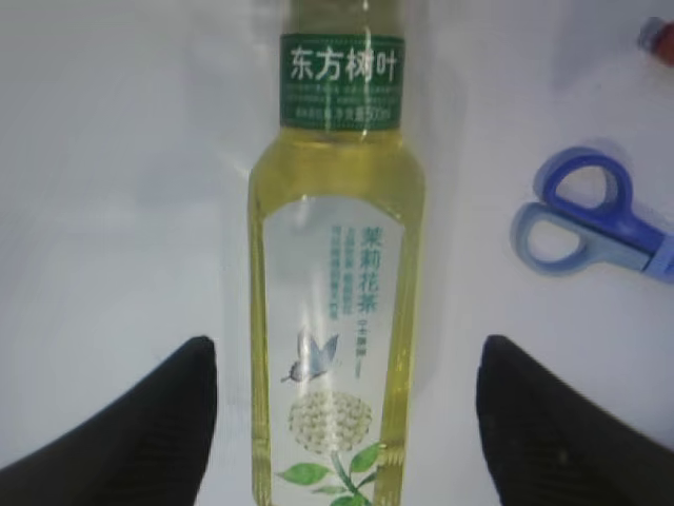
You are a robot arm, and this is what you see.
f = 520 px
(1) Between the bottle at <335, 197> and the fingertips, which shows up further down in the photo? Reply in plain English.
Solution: The fingertips are further down in the photo.
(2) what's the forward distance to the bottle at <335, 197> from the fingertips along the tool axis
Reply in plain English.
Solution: Along the gripper's pointing direction, the bottle at <335, 197> lies ahead of the fingertips by 4.8 centimeters.
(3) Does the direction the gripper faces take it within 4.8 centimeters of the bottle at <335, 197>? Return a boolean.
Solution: True
